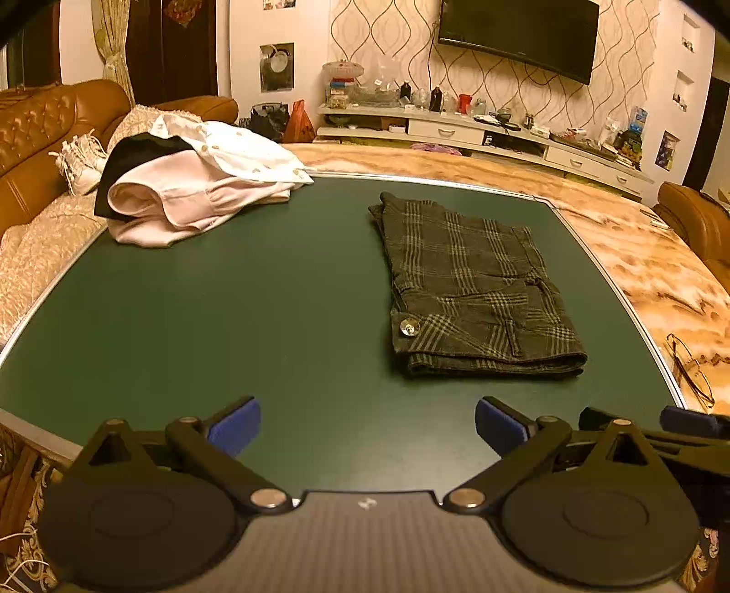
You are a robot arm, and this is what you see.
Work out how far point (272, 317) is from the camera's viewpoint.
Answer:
327 millimeters
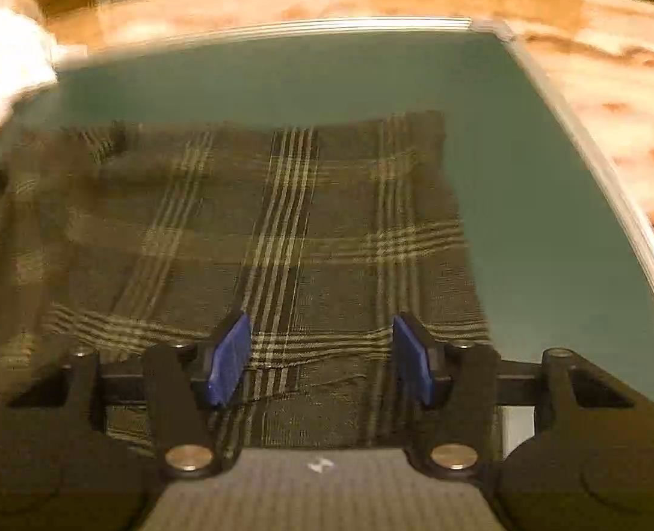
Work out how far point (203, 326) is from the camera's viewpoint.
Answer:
175 millimeters
